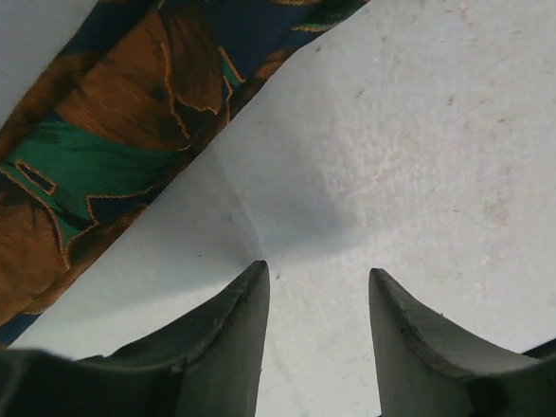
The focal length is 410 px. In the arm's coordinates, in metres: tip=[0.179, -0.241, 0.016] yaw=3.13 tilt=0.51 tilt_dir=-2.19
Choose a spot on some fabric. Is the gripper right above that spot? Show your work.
Fabric: at (164, 63)
Where the gripper would land: (306, 260)
Offset right in the image ≈ -0.041 m
Offset up in the image ≈ 0.075 m
Image right, in the arm's axes = (cos(yaw), sin(yaw)) = (cos(3.13), sin(3.13)) = (-1.000, 0.012)
Image up, in the arm's axes = (-sin(yaw), cos(yaw)) = (-0.012, -1.000)
Move = offset right · image right + offset up · image up = -0.041 · (-1.000, 0.012) + 0.075 · (-0.012, -1.000) = (0.040, -0.075) m
Goal = tip + move = (0.179, -0.241) + (0.040, -0.075) = (0.219, -0.316) m
Length of the move = √(0.040² + (-0.075)²) = 0.085 m
Lined up (within 0.02 m)? 0.085 ≥ 0.02, so no
